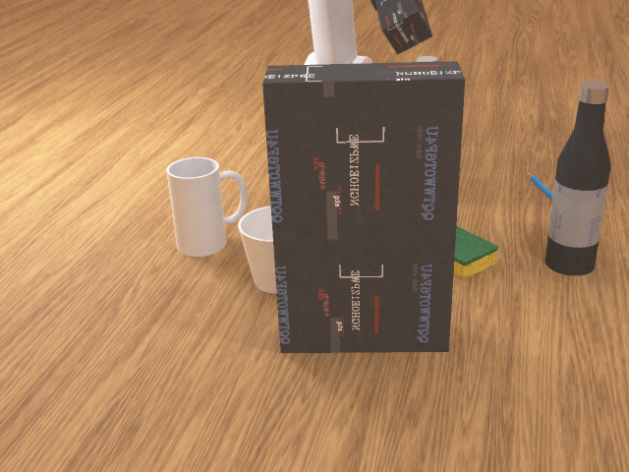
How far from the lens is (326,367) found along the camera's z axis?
0.830 metres

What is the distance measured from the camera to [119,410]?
2.564 feet

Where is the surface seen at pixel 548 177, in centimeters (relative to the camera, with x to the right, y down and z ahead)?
(35.9, -9.0, 121.5)

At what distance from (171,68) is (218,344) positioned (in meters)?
1.058

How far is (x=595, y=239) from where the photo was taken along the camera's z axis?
0.950m

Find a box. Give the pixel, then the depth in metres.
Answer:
[364,203], 0.762 metres

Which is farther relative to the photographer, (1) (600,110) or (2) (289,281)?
(1) (600,110)

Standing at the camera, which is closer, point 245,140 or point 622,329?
point 622,329

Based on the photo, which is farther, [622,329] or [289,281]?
[622,329]

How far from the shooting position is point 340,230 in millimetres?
777

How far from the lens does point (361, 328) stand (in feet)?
2.735

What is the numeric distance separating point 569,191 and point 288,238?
354 mm

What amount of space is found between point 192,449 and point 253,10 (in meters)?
1.727

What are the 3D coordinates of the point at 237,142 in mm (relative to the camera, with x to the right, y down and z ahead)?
(-134, -164, 1384)

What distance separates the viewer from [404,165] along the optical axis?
74.2cm

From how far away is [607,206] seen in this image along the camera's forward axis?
3.695ft

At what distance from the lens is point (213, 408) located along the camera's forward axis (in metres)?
0.779

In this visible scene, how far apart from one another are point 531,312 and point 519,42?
3.697 feet

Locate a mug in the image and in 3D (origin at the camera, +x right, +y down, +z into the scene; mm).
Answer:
(200, 205), at (-144, -39, 1005)
